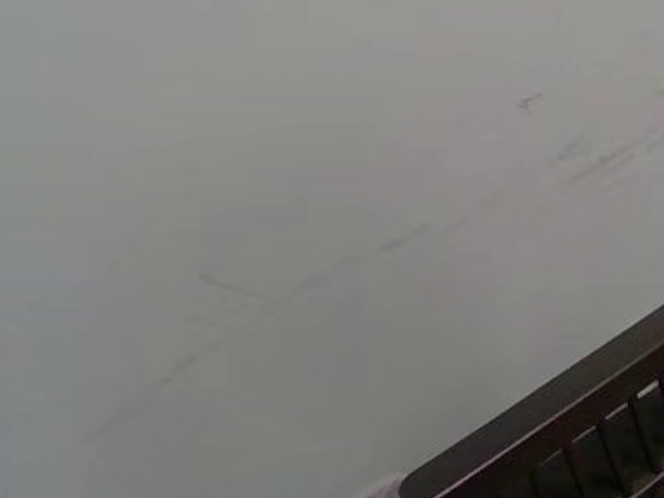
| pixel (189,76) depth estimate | 41cm |
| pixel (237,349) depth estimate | 46cm |
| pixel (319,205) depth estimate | 45cm |
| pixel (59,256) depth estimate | 42cm |
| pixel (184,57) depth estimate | 40cm |
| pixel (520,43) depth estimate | 45cm |
